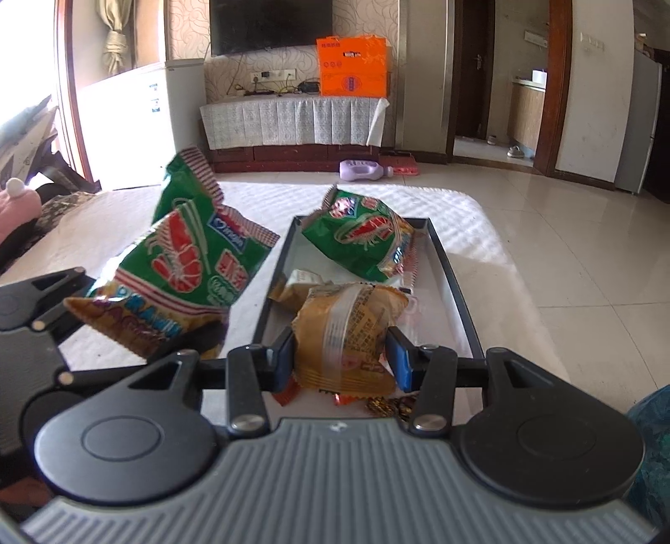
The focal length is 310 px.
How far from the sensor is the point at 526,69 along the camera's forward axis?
2678 mm

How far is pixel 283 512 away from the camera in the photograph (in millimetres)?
37

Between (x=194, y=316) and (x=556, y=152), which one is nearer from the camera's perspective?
(x=194, y=316)

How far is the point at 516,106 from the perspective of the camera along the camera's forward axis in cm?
281.4

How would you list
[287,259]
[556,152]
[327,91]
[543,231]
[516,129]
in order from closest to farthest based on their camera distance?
[287,259] < [543,231] < [327,91] < [556,152] < [516,129]

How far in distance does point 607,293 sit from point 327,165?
70.94 inches

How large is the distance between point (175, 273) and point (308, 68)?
92.39 inches

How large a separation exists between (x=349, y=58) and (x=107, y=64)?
7.342 ft

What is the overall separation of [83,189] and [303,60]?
1736mm

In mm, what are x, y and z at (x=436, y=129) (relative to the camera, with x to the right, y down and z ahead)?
(726, -977, 2146)

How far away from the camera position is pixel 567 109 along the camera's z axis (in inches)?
73.20

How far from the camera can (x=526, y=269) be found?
3.852ft

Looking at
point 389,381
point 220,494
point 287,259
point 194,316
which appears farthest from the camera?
point 287,259

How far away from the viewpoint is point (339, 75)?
1657 mm

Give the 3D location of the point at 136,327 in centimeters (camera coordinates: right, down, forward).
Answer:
(-11.1, 3.7, 14.0)

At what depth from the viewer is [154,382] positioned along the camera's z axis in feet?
0.220

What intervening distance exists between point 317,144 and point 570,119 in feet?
7.019

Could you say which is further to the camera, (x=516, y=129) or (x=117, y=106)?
(x=516, y=129)

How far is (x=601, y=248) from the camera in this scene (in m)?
1.305

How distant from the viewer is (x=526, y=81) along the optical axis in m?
2.500

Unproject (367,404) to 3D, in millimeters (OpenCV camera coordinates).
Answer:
(20, 110, 216)

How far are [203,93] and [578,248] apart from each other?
271.3 cm

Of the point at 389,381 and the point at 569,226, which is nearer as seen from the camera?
the point at 389,381
